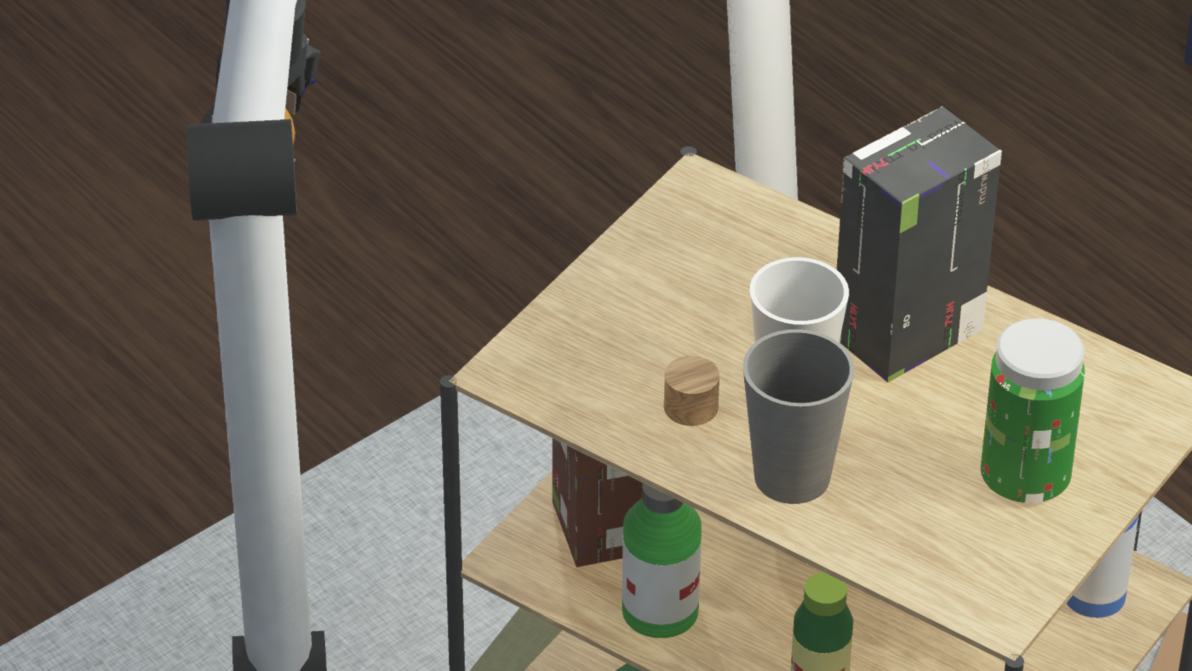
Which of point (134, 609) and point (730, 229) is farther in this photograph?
point (134, 609)

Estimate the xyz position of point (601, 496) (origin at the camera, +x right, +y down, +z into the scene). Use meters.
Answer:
(0.004, 0.117, 2.748)

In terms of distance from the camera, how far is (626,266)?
9.020 feet

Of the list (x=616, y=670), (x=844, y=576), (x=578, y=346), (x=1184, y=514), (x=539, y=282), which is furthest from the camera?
(x=539, y=282)

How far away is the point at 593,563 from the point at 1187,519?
1.35 metres

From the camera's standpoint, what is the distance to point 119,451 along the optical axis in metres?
4.06

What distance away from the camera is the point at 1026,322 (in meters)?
2.53

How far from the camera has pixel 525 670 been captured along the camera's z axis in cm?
297.6

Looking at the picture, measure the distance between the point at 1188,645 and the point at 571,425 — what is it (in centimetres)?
52.9

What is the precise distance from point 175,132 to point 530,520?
5.647ft

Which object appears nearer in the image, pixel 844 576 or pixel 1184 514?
pixel 844 576

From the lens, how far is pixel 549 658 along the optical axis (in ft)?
9.79

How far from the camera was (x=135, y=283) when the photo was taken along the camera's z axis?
4254 mm

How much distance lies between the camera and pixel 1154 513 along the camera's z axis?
3114 millimetres

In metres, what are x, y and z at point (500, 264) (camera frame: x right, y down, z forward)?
(-0.109, -0.081, 4.281)

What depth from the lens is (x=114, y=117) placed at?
4.47m

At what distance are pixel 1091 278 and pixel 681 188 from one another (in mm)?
1539
